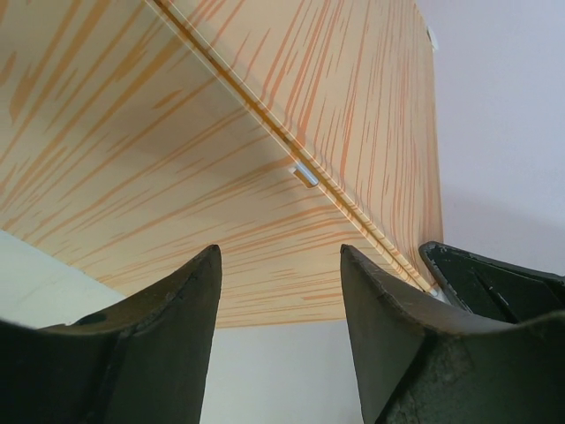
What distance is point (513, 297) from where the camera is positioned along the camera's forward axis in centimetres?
21.2

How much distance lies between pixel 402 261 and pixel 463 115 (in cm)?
49.3

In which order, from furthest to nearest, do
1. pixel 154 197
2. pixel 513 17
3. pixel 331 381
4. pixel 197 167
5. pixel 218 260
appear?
pixel 331 381 > pixel 513 17 > pixel 154 197 > pixel 197 167 > pixel 218 260

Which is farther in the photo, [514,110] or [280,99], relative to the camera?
[514,110]

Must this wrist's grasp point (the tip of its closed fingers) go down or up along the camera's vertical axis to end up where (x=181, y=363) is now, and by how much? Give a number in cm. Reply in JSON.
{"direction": "down", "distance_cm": 2.2}

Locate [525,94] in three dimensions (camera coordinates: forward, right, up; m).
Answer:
(0.534, 0.378, 0.186)

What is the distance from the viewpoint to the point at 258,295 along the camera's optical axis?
0.948 feet

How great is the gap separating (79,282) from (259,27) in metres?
0.323

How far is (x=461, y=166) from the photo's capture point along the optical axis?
645mm

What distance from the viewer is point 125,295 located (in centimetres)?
38.3

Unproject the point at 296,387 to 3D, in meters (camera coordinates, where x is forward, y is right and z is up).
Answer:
(0.556, 0.018, -0.284)

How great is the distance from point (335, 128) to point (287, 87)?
0.126 ft

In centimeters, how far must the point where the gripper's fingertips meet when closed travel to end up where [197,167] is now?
6.5

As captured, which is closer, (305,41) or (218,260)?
(218,260)

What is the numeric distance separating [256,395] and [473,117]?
569mm

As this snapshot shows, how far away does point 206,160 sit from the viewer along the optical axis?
168 mm

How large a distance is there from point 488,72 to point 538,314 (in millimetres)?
464

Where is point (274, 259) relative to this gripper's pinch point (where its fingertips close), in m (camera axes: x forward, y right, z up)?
(0.085, -0.005, -0.013)

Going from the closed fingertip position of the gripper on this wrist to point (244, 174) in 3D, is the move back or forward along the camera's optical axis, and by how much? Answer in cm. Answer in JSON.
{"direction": "forward", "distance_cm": 1.9}

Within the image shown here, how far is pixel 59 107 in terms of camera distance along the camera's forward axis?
168mm

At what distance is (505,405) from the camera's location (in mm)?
44

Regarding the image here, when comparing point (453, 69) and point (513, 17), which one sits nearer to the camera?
point (513, 17)

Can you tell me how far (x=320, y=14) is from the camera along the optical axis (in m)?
0.218

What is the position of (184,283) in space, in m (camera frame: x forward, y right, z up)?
(0.101, -0.029, -0.021)

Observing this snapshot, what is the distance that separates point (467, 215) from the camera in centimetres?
70.3

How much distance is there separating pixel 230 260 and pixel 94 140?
11.7 cm

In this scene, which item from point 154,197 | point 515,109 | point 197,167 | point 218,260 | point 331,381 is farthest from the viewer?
point 331,381
